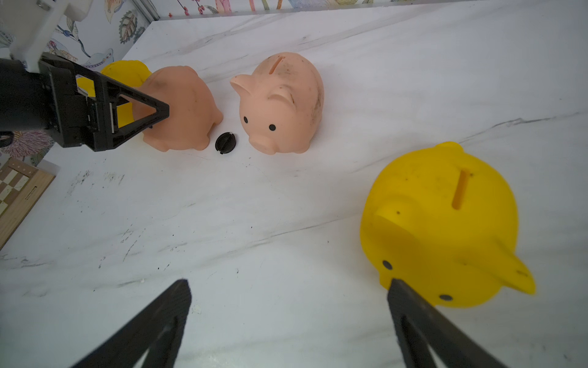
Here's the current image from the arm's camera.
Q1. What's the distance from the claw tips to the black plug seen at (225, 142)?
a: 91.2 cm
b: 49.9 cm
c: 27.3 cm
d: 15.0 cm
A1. c

